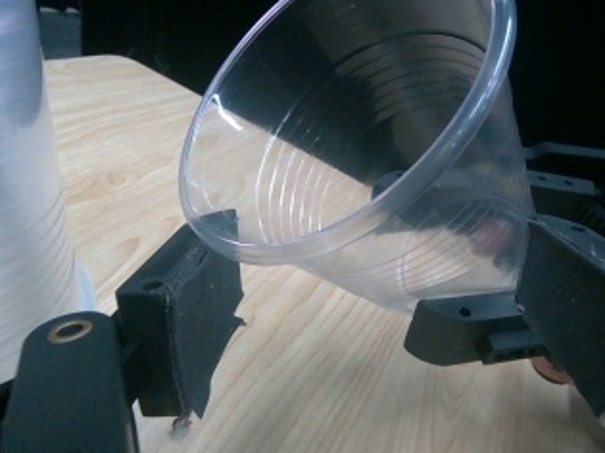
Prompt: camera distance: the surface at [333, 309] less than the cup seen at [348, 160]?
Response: No

